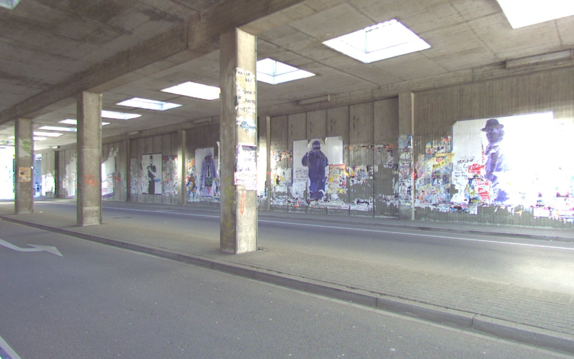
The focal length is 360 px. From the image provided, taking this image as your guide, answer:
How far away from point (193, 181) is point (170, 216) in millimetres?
4884

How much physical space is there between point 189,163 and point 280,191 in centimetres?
748

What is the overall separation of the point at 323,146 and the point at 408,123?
3.91 meters

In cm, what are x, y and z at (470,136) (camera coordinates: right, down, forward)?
(593, -135, 1175)

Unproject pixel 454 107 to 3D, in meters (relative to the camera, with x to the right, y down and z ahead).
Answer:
(5.55, -2.33, 12.07)

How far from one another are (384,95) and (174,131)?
13876 millimetres

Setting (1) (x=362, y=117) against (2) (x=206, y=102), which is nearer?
(1) (x=362, y=117)

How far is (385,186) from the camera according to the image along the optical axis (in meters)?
13.7

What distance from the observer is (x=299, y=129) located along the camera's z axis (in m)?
16.4

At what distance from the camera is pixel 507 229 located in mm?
10604

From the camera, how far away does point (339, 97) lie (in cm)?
1477

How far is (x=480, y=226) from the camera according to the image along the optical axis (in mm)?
11136

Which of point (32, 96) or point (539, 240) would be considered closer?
point (539, 240)

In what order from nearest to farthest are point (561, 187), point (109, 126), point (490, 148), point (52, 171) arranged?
1. point (561, 187)
2. point (490, 148)
3. point (109, 126)
4. point (52, 171)

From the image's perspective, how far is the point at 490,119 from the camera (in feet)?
37.4

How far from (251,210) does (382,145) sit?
8.35m

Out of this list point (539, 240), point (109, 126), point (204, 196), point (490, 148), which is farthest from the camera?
point (109, 126)

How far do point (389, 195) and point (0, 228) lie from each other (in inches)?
534

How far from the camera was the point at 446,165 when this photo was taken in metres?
12.3

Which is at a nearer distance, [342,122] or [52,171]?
[342,122]

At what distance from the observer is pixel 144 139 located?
25.4 metres

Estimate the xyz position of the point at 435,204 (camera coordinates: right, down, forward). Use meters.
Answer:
(5.11, 0.83, 12.49)

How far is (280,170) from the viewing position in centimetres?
1716
